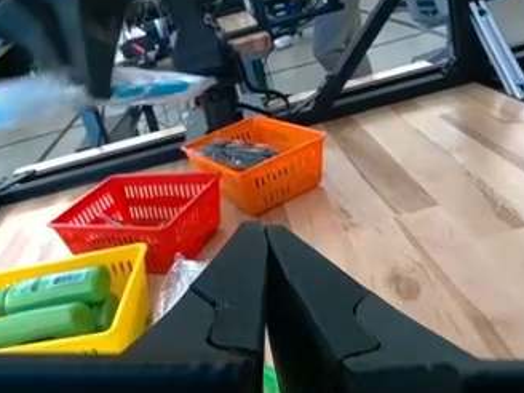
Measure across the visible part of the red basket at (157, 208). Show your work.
True size ≈ 16.6 cm
Edge pixels: (50, 226), (219, 221)
Apparent size = √((219 − 50)² + (226 − 221)²) = 169 px
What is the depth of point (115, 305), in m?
0.409
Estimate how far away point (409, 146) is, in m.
0.591
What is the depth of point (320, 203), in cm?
52.3
